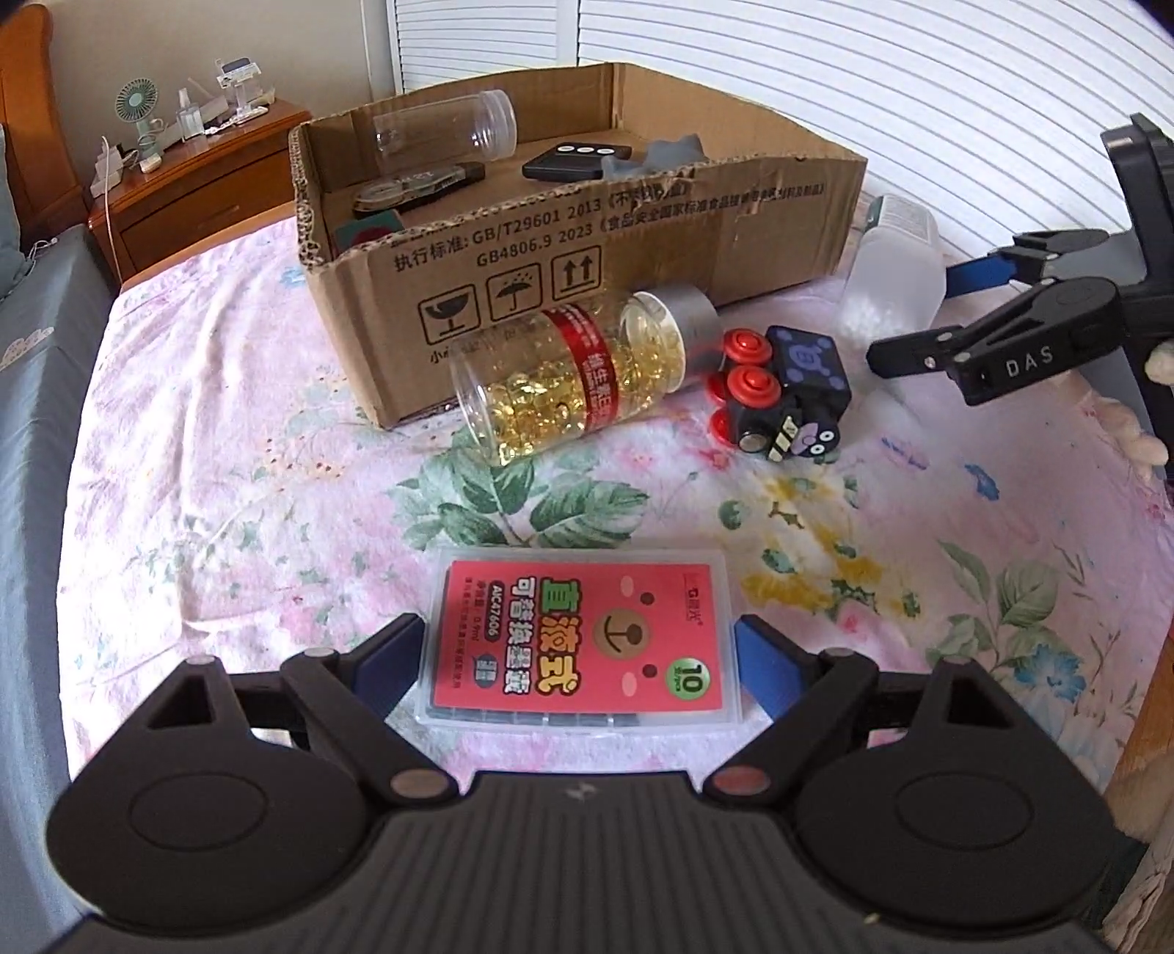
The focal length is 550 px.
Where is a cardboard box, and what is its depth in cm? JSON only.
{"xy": [514, 250], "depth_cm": 16.4}
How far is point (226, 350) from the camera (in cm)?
23.1
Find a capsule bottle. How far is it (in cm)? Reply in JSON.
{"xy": [580, 375], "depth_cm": 16.6}
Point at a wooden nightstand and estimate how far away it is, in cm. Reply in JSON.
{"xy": [199, 169], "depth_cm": 67.1}
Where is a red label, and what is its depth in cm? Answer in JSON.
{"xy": [580, 639], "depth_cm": 14.9}
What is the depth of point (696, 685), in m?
0.142
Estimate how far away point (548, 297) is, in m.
0.186
